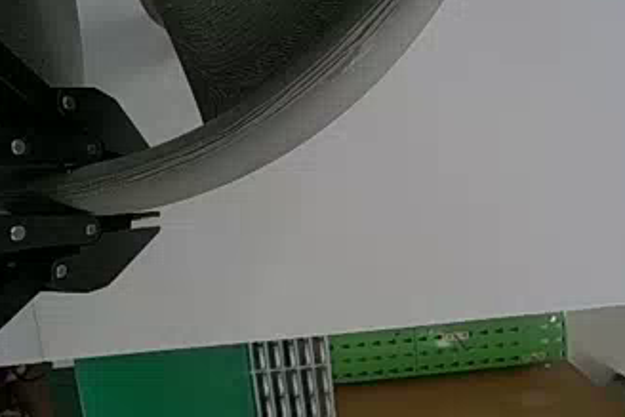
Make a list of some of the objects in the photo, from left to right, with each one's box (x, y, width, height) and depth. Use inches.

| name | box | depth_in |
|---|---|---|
| metal grate | [250, 337, 85, 80] | 45.5 |
| green perforated metal rail | [330, 314, 236, 69] | 52.2 |

